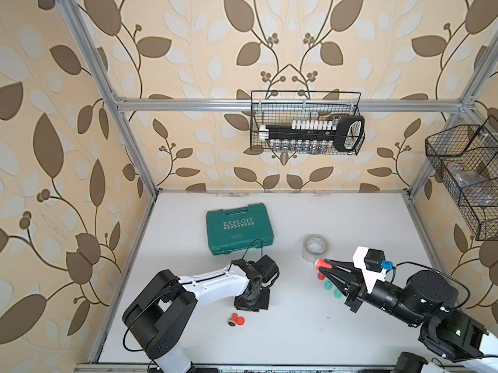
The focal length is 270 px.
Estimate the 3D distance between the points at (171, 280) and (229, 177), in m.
0.778
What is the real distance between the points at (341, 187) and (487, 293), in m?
0.649
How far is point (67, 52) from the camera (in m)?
0.753
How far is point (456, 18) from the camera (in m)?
0.757
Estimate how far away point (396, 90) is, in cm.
90.5
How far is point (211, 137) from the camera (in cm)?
104.4
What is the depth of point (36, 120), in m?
0.650
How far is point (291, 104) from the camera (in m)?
0.920
